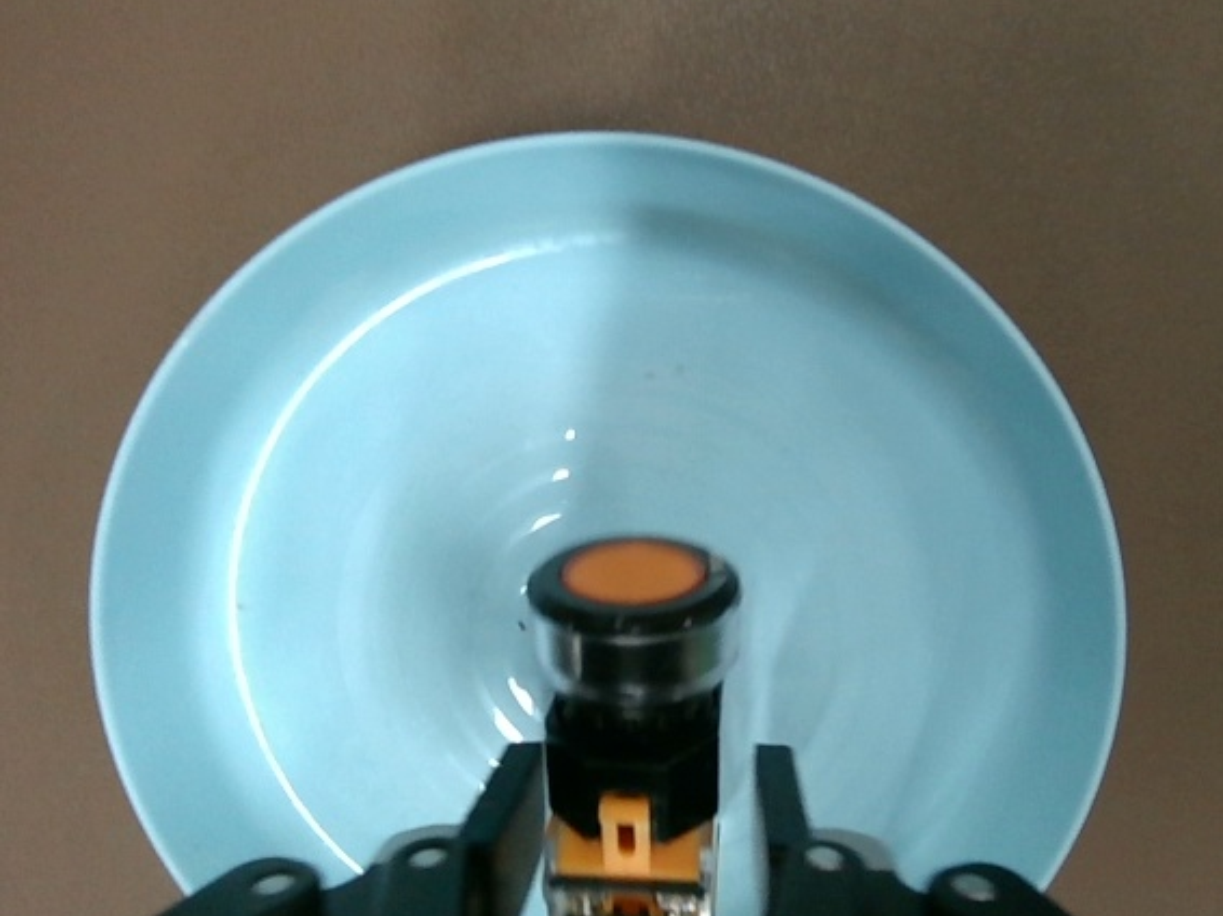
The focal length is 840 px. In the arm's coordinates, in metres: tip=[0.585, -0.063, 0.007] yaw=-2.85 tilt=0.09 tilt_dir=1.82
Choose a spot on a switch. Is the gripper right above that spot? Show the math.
Switch: pixel (634, 625)
Spot straight below the gripper: (645, 820)
Offset right in the image ≈ 0.001 m
Offset up in the image ≈ 0.050 m
Image right, in the arm's axes = (cos(yaw), sin(yaw)) = (cos(-2.85), sin(-2.85)) = (-0.958, -0.287)
Image up, in the arm's axes = (-sin(yaw), cos(yaw)) = (0.287, -0.958)
Move = offset right · image right + offset up · image up = 0.001 · (-0.958, -0.287) + 0.050 · (0.287, -0.958) = (0.013, -0.048) m
Goal = tip + move = (0.585, -0.063) + (0.013, -0.048) = (0.598, -0.111) m
Distance to move = √(0.013² + (-0.048)²) = 0.050 m
Lined up (within 0.02 m)? 0.050 ≥ 0.02, so no
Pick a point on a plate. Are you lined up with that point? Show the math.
Plate: pixel (390, 474)
Spot straight below the gripper: (645, 820)
Offset right in the image ≈ -0.047 m
Offset up in the image ≈ 0.068 m
Image right, in the arm's axes = (cos(yaw), sin(yaw)) = (cos(-2.85), sin(-2.85)) = (-0.958, -0.287)
Image up, in the arm's axes = (-sin(yaw), cos(yaw)) = (0.287, -0.958)
Move = offset right · image right + offset up · image up = -0.047 · (-0.958, -0.287) + 0.068 · (0.287, -0.958) = (0.065, -0.052) m
Goal = tip + move = (0.585, -0.063) + (0.065, -0.052) = (0.650, -0.115) m
Distance to move = √(0.065² + (-0.052)²) = 0.083 m
Lined up (within 0.02 m)? 0.083 ≥ 0.02, so no
